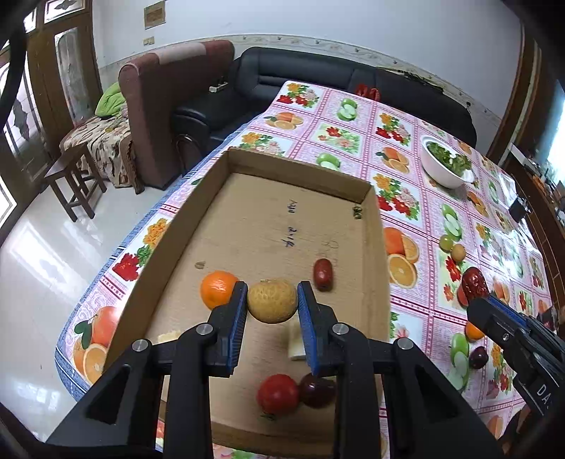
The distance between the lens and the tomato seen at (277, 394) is 11.8 centimetres.
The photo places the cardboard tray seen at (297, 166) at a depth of 27.5 centimetres.
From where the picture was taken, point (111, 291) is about 17.7 centimetres away.
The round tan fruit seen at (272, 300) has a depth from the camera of 10.9 centimetres.
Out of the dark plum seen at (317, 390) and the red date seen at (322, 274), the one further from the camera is the red date.
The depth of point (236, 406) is 13.0 centimetres.
